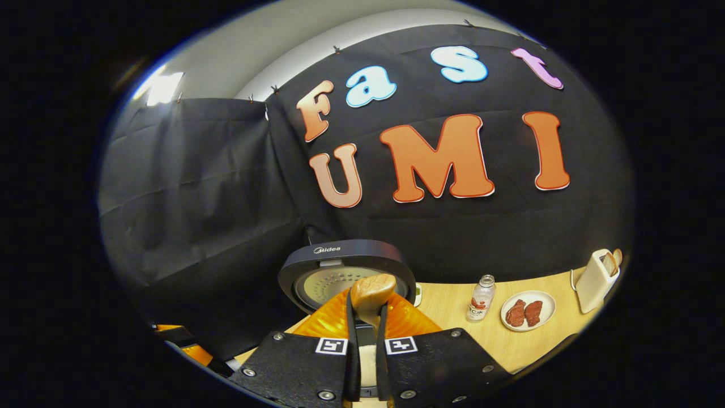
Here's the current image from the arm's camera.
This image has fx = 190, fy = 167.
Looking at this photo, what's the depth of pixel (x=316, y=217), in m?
0.924 m or so.
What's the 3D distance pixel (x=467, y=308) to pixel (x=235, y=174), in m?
Looks like 1.270 m.
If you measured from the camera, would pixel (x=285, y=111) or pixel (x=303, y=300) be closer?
Pixel (x=303, y=300) is in front.
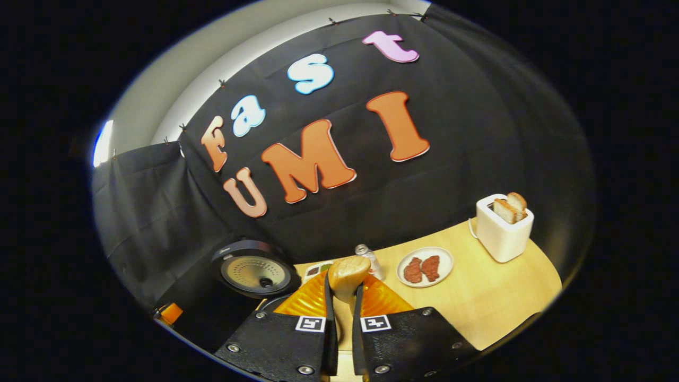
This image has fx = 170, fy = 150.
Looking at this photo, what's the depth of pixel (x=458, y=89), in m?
0.435 m or so.
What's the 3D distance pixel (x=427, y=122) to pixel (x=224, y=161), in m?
Looks like 0.979 m.
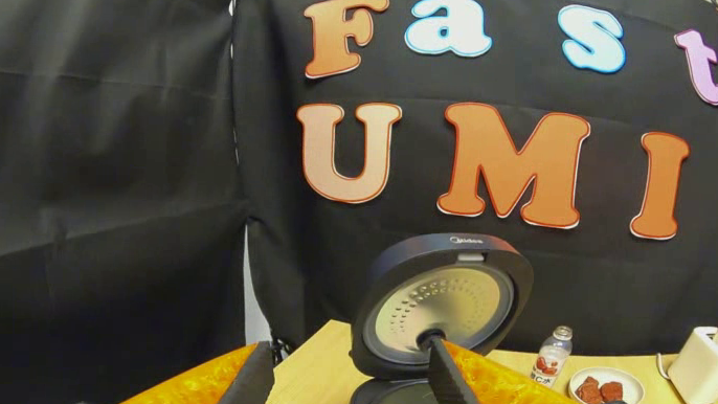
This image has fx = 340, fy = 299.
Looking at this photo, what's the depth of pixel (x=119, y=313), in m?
0.604 m or so.
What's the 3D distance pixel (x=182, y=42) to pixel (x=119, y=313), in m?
Looks like 0.875 m.
